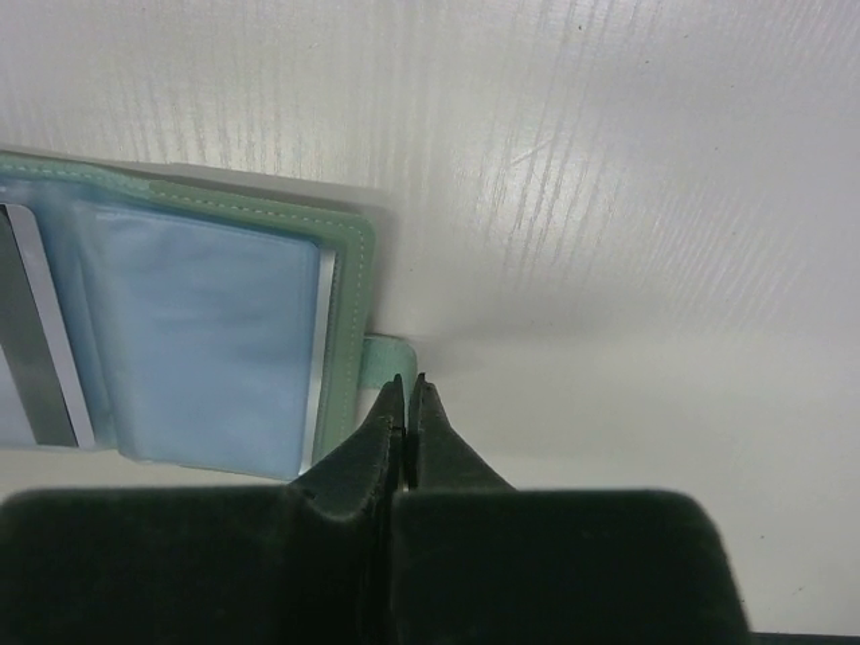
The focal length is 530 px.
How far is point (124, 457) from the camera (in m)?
0.19
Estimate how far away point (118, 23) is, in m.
0.12
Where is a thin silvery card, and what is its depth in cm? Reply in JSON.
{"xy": [28, 359], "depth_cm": 15.5}
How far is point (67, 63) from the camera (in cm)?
12.1
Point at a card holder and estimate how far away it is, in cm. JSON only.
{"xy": [202, 316], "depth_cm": 14.9}
